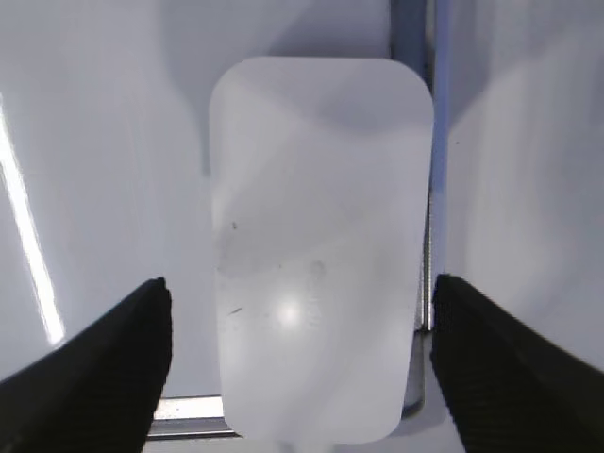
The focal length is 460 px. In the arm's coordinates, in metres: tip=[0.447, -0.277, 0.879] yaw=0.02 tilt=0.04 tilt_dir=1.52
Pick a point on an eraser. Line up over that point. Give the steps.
Eraser: pixel (320, 245)
Where the gripper would land: (297, 259)
Gap right in the image ≈ 0.006 m
Gap up in the image ≈ 0.004 m
Image right, in the arm's axes = (cos(yaw), sin(yaw)) = (cos(0.02), sin(0.02)) = (1.000, 0.020)
Image up, in the arm's axes = (-sin(yaw), cos(yaw)) = (-0.020, 1.000)
Move = gap right · image right + gap up · image up = 0.006 · (1.000, 0.020) + 0.004 · (-0.020, 1.000) = (0.006, 0.004) m
Goal = tip + move = (0.447, -0.277) + (0.006, 0.004) = (0.453, -0.273) m
Length of the move = √(0.006² + 0.004²) = 0.007 m
Lined up already (within 0.02 m)? 0.007 < 0.02, so yes
